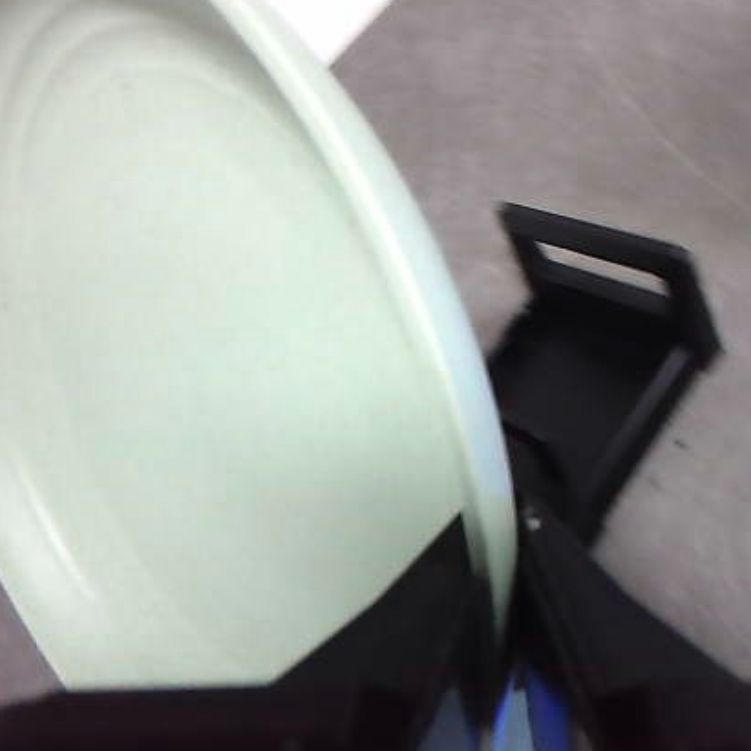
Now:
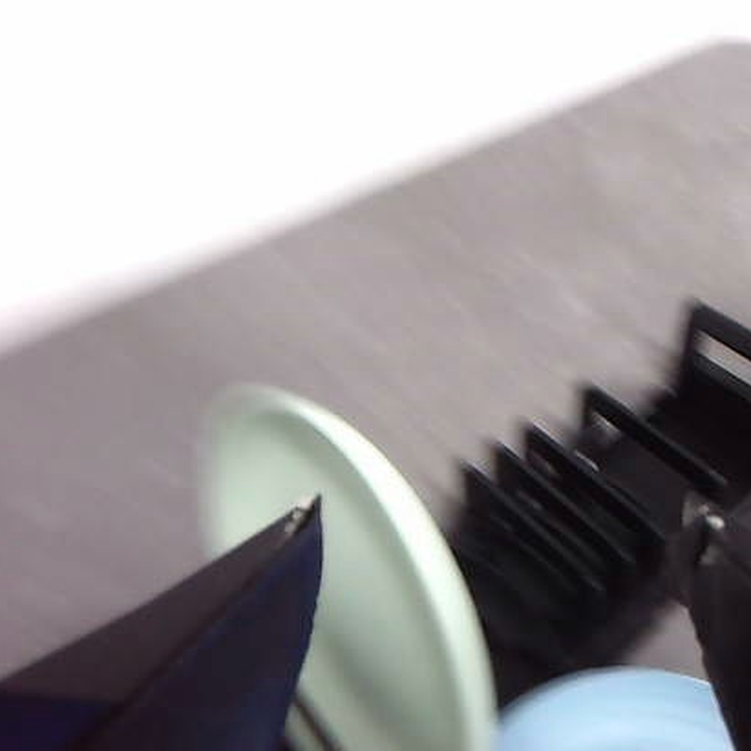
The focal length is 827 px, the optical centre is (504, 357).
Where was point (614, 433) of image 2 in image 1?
hidden
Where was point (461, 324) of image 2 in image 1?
hidden
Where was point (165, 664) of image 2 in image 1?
on the gripper
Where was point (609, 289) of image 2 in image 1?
[464, 205]
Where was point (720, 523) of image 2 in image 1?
on the gripper
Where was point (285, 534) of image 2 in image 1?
on the gripper
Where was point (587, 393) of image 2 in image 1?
hidden
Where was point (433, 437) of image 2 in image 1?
hidden
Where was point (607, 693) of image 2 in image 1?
hidden
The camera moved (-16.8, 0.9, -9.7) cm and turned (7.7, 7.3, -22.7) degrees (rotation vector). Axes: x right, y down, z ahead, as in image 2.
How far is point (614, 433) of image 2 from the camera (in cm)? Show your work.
In image 1: hidden, so can't triangulate
Depth ≈ 54.1 cm
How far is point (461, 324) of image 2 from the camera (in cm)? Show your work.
In image 1: hidden, so can't triangulate
Depth ≈ 68.8 cm
